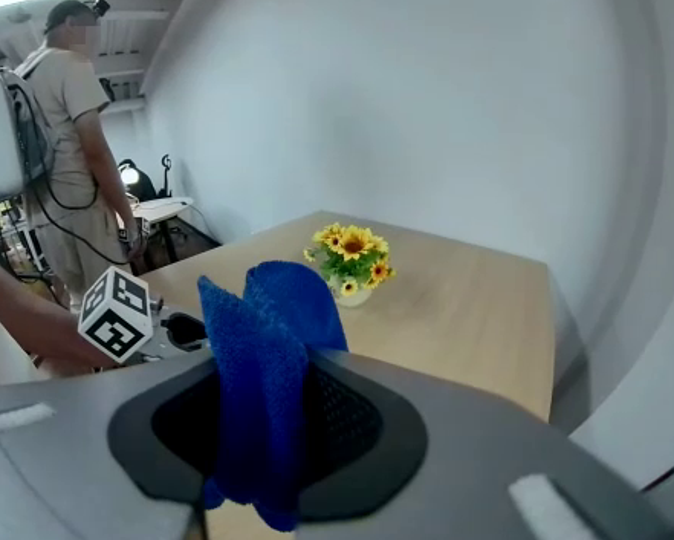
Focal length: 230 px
Measured in 3D, the distance from point (x=344, y=372) to point (x=294, y=248) is 73 cm.
Point (x=263, y=285) and point (x=294, y=248) differ in depth, and the closer of them is point (x=263, y=285).
Point (x=381, y=198) and point (x=263, y=285) are 93 cm apart.
In this image, the depth of point (x=344, y=372) is roughly 9 cm.
